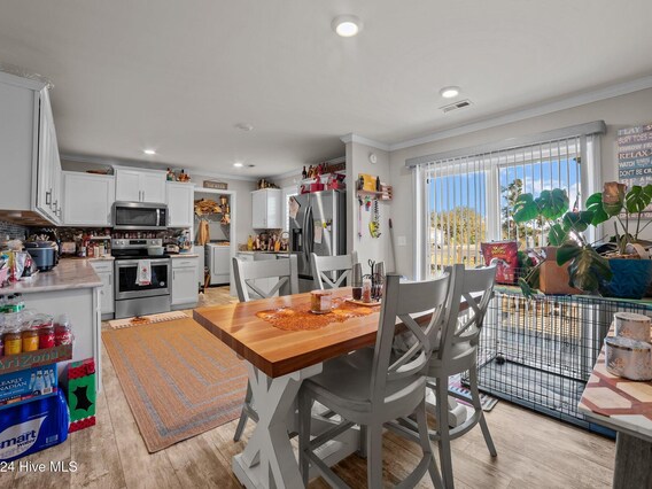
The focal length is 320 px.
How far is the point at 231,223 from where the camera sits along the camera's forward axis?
654 cm

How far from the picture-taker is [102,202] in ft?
15.9

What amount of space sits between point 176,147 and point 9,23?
2539 mm

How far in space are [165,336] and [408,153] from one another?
3.54 meters

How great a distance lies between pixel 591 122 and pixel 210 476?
353 cm

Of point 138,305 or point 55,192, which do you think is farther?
point 138,305

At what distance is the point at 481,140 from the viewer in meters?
3.25

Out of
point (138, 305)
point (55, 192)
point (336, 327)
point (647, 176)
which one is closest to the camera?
point (336, 327)

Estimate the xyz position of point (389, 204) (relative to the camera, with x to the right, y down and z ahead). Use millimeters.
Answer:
(827, -512, 4139)

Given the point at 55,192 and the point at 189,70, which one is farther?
the point at 55,192

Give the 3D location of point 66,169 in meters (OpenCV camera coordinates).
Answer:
(-3.81, -1.11, 4.93)

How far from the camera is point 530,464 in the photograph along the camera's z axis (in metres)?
1.59

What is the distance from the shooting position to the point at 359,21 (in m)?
1.80

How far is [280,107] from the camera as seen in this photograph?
9.96 feet

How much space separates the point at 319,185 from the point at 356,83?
1795mm

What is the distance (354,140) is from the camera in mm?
3768

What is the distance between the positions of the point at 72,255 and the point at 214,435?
4392mm

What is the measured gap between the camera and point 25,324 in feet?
6.06

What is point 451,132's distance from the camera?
136 inches

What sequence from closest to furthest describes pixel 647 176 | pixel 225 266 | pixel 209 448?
pixel 209 448 < pixel 647 176 < pixel 225 266

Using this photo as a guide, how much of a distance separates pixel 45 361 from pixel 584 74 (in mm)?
3908

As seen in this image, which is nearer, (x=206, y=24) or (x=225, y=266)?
(x=206, y=24)

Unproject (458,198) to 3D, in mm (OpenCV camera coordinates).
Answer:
(1418, -497, 3392)
